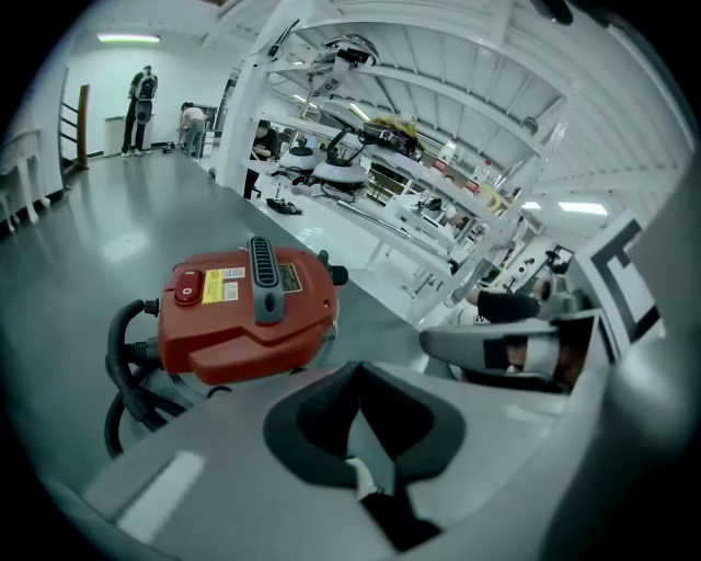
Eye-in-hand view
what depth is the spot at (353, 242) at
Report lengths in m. Roughly 1.761 meters from the viewpoint.
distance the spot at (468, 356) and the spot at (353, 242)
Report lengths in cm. I get 173.1 centimeters.
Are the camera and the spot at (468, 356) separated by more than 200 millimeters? No.
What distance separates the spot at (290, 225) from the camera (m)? It's about 1.457 meters away.
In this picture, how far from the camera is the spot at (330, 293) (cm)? It's roughly 25.4 centimeters from the lens.
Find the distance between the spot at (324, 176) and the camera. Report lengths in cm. 89.7 centimeters or so.
